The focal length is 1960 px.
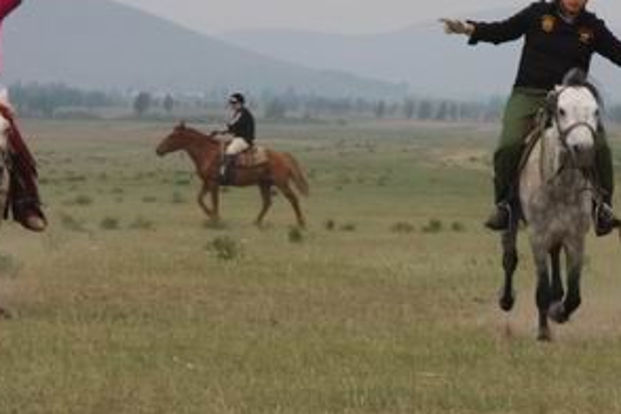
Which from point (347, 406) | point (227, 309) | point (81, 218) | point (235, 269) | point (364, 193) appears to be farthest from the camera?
point (364, 193)

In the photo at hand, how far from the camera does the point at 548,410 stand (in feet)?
38.6

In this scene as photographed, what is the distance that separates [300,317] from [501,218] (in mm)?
2222

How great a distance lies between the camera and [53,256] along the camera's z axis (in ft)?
81.1

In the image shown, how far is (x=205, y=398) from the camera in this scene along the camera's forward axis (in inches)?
470

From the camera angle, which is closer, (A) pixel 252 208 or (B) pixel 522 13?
(B) pixel 522 13

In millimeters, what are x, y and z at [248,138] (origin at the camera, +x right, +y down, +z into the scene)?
(-1081, -1193, 34111)

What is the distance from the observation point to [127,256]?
24.6 m

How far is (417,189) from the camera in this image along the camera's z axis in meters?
58.4

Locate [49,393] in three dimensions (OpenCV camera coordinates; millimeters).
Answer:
(-1580, 1133, 11983)

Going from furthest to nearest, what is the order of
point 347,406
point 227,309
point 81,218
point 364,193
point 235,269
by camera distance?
point 364,193
point 81,218
point 235,269
point 227,309
point 347,406

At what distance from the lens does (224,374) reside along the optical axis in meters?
13.1

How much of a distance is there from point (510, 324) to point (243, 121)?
17.5m

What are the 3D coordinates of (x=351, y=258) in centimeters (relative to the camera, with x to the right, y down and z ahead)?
(53, 67, 2544)

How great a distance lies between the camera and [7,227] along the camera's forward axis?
1282 inches

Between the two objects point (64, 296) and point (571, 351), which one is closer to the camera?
point (571, 351)

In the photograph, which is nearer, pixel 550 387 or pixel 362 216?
pixel 550 387

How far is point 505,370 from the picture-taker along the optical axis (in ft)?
44.5

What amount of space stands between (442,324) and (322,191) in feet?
127

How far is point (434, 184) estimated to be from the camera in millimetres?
61926

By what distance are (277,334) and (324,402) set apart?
12.1 feet

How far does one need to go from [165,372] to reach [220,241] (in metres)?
12.9

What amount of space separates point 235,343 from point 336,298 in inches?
177
